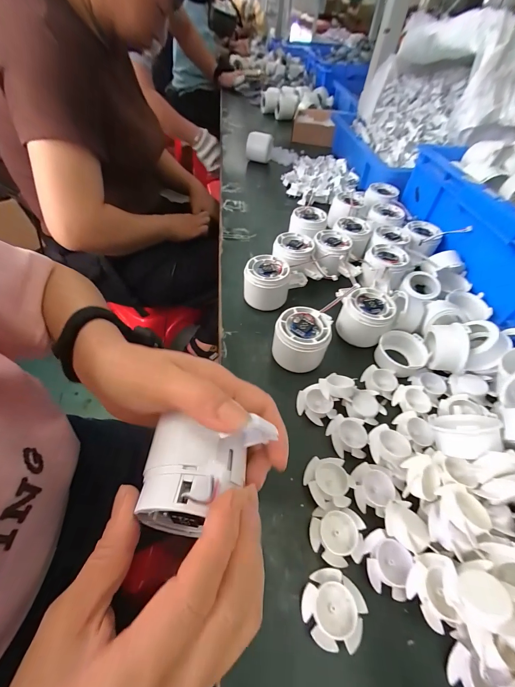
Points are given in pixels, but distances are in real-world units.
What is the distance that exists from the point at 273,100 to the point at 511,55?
0.669 m

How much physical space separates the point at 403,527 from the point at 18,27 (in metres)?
0.711

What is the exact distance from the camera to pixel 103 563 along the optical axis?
0.136 metres

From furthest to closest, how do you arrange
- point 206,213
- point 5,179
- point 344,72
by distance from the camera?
point 5,179 → point 344,72 → point 206,213

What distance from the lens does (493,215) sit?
36.0 cm

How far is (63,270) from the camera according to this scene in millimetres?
299

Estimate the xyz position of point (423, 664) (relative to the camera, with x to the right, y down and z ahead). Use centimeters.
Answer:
(10.9, 21.0, 18.4)

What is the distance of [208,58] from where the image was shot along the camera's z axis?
1.019m

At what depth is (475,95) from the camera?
0.454 metres

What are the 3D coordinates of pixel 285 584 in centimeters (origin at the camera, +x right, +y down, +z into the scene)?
(2.0, 17.6, 20.5)

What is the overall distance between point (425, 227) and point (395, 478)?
0.395 metres

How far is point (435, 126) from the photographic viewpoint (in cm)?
60.8

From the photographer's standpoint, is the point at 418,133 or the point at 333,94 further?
the point at 333,94

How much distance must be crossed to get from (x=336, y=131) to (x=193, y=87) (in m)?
1.219

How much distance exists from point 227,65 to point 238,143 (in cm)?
70.3

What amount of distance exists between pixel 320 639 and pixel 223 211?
1.877ft

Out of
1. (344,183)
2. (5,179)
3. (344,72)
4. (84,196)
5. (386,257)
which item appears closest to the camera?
(386,257)

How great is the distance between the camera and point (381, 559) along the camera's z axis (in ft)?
0.711

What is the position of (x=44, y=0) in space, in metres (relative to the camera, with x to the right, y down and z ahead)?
(-0.273, -0.439, 0.360)

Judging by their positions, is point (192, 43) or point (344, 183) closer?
point (344, 183)

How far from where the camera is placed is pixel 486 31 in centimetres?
43.2

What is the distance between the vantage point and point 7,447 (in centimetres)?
20.7

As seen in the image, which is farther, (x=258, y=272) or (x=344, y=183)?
(x=344, y=183)
